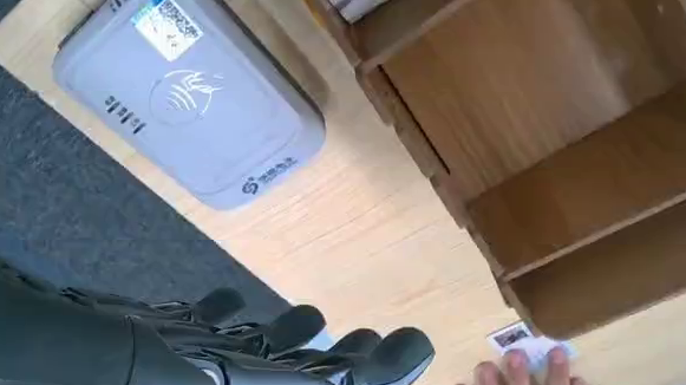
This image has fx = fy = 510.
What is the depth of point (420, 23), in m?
0.18
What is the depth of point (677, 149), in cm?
19.6
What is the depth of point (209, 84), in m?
0.25
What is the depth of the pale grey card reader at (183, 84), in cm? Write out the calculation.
Actual span: about 12.6 cm
Edge pixels: (104, 5), (280, 181)
Span in pixels = sqrt((280 - 104)^2 + (181 - 5)^2) = 249 px
Distance from the camera = focal length * actual span / span in pixels = 510 * 12.6 / 249 = 25.8 cm
